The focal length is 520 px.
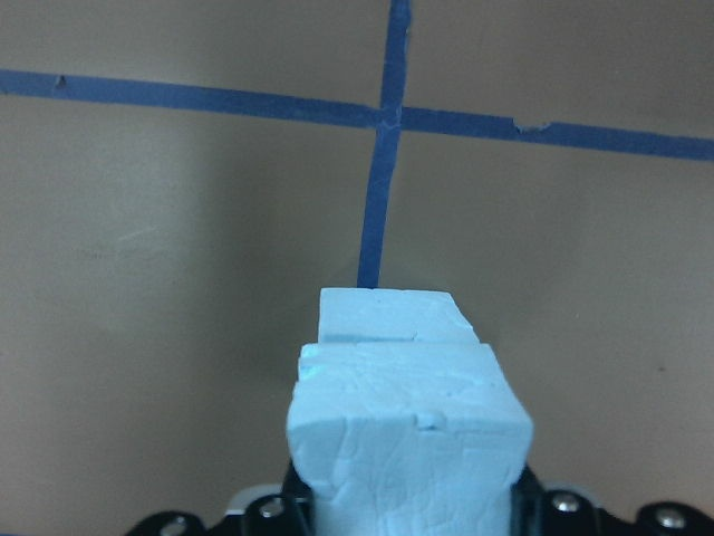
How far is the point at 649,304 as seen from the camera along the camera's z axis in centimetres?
25.2

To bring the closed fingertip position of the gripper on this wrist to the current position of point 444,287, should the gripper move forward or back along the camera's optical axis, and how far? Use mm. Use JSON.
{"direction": "forward", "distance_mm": 86}

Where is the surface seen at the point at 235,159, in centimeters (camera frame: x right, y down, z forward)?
(-5.5, -4.9, 22.8)

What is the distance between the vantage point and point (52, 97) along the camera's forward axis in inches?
8.61

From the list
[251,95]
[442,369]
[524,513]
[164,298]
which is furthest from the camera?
[164,298]

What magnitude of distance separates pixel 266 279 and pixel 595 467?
0.657ft

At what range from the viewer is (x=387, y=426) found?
0.126 meters

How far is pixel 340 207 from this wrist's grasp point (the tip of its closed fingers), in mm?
116

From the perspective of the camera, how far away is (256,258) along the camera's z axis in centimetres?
24.0

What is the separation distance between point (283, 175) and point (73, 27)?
0.340 ft

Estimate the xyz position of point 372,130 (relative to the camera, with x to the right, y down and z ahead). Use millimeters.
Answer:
(5, -61, 226)

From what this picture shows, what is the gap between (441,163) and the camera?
0.231 m

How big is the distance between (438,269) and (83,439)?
0.199m

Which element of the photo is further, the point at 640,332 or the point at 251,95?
the point at 640,332

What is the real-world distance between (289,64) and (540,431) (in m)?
0.217

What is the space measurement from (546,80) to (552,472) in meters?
0.199

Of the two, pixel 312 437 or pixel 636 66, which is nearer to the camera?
pixel 312 437

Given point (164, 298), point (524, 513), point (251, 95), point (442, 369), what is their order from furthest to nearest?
point (164, 298) > point (251, 95) > point (442, 369) > point (524, 513)

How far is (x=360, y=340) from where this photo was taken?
0.633ft

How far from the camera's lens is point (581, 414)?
0.877 feet

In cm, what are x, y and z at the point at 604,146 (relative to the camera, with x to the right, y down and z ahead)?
(10.9, -5.5, 23.1)

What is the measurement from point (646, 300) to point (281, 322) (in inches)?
6.97

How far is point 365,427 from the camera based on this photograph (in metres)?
0.125

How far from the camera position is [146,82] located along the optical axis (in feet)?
0.715

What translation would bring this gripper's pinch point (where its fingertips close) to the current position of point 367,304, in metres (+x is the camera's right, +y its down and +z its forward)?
(-0.009, -0.043, 0.065)

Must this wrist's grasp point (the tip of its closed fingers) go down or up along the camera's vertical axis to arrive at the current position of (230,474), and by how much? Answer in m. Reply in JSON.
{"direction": "down", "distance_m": 0.049}

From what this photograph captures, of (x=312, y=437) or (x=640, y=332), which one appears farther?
(x=640, y=332)
